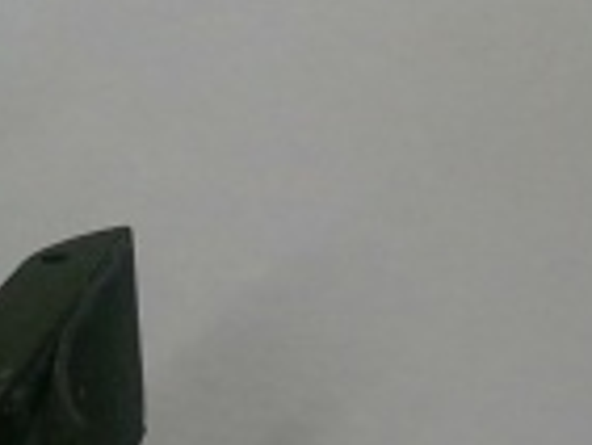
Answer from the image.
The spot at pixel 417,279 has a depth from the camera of 196mm.
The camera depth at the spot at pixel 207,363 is 171mm.
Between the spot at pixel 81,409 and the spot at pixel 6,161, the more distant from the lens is the spot at pixel 6,161.
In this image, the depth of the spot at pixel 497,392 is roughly 184mm.
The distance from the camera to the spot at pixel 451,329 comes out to 191mm.
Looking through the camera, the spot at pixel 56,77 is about 203mm away.
